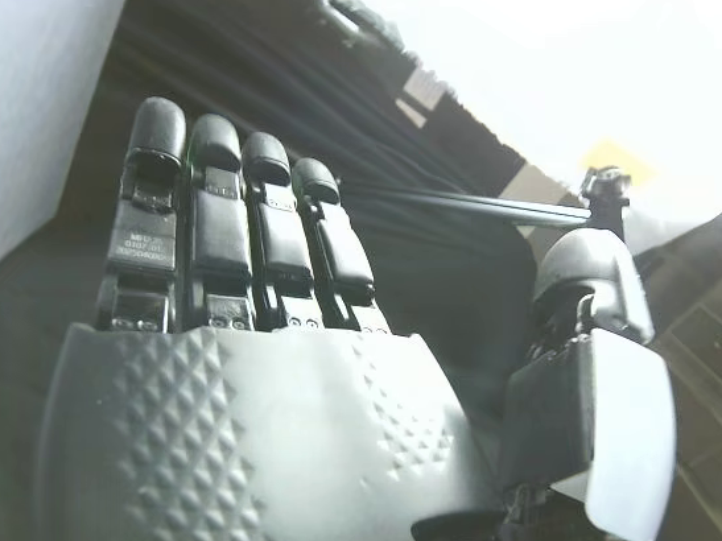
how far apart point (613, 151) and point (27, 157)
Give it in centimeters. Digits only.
49.9
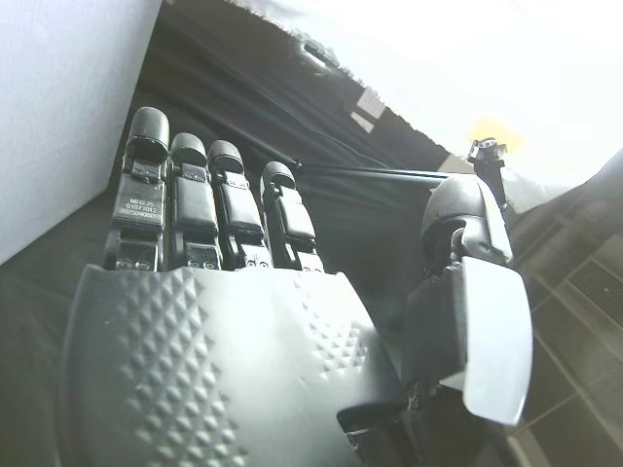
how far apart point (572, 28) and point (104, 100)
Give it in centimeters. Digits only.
61.7
